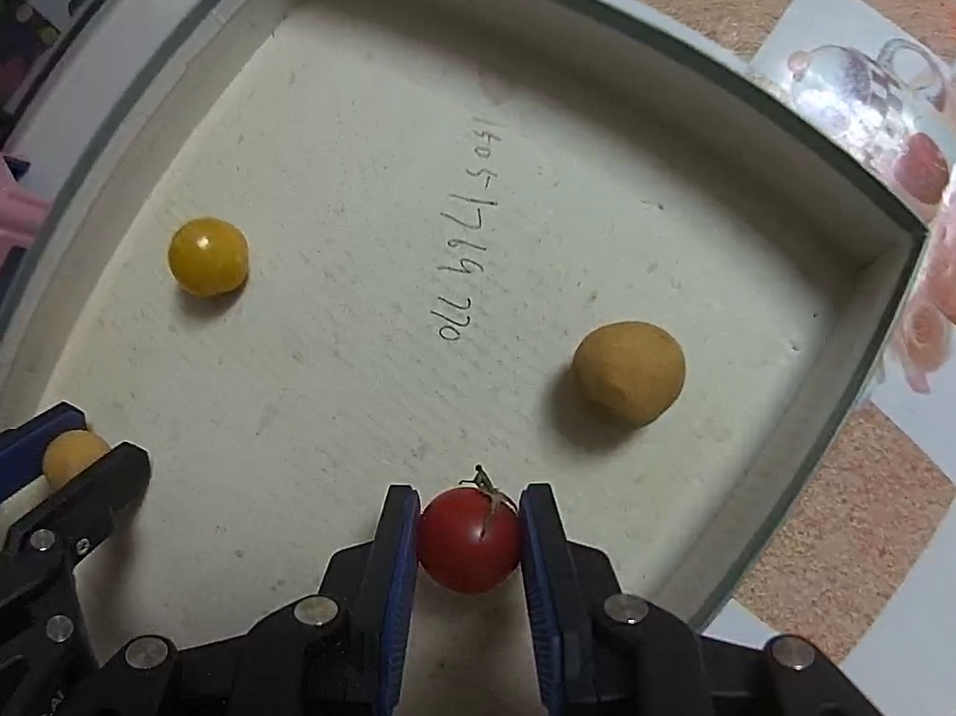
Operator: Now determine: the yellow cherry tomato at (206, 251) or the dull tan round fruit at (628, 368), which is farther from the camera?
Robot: the yellow cherry tomato
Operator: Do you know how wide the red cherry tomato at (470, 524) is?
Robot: 22mm
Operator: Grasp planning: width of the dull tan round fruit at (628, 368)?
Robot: 24mm
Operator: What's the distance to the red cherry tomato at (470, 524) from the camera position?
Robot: 106mm
